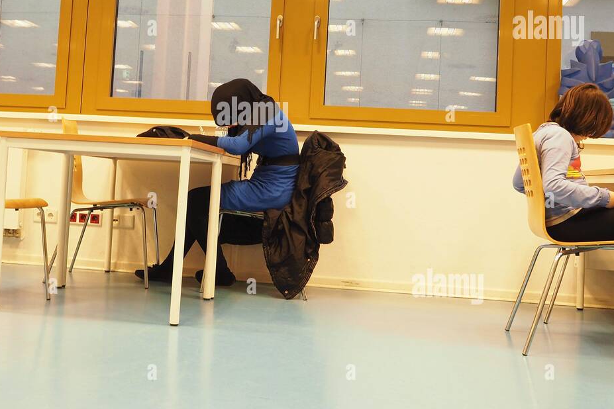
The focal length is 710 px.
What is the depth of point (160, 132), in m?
3.395
